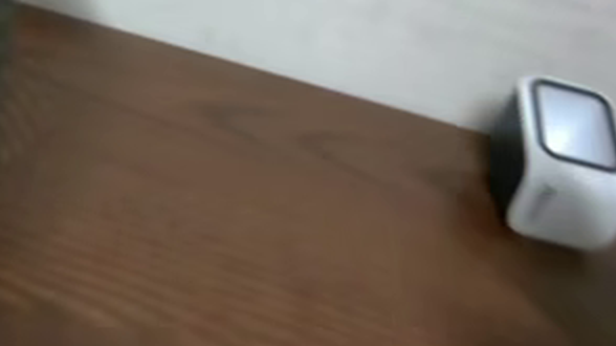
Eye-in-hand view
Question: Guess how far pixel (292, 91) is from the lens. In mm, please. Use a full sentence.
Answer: In camera coordinates, pixel (292, 91) has a depth of 652 mm.

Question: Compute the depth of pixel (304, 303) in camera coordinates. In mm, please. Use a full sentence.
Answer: Relative to the camera, pixel (304, 303) sits at a depth of 439 mm.

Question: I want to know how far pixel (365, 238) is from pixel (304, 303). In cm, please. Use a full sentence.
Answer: The direct distance between pixel (365, 238) and pixel (304, 303) works out to 9.1 cm.

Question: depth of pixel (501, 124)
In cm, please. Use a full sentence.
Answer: From where the picture was taken, pixel (501, 124) is about 63.1 cm away.

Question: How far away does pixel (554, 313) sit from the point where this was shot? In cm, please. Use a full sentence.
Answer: The distance from the camera to pixel (554, 313) is 51.3 cm.

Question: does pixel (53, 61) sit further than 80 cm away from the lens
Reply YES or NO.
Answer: NO

